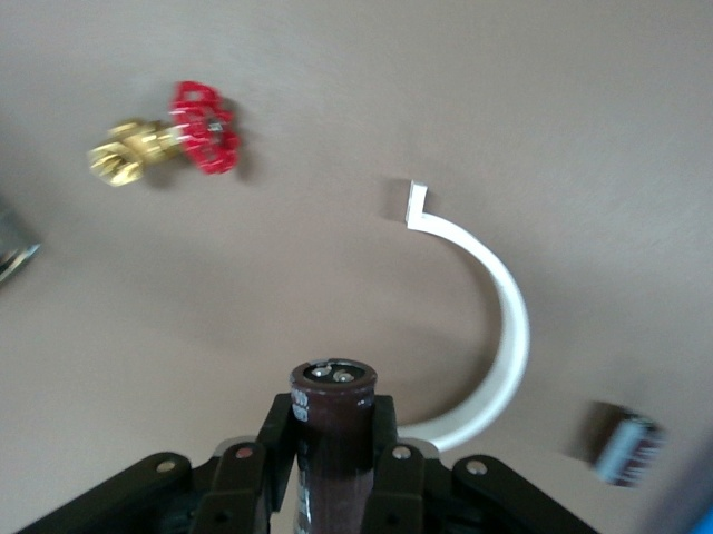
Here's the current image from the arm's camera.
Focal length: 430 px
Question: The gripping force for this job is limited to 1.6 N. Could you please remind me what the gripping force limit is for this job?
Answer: 1.6 N

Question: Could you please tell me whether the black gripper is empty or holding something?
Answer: The gripper is holding a dark brown cylindrical part between its jaws.

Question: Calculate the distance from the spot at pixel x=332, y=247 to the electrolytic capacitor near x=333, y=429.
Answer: Straight line: 16 cm.

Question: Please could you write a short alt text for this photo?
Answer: A gripper and assorted hardware parts seen against a plain greyish-beige surface.

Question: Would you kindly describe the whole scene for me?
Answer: A black gripper holds a dark brown cylinder with two terminals on top, above a plain greyish-beige surface. A brass valve with a red handle, a white curved piece and a small blurry striped object lie on the surface. Part of a shiny grey object shows at the left edge, and there is a bit of blue in the lower right corner.

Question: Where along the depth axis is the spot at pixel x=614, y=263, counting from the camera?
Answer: I'd estimate 28 cm.

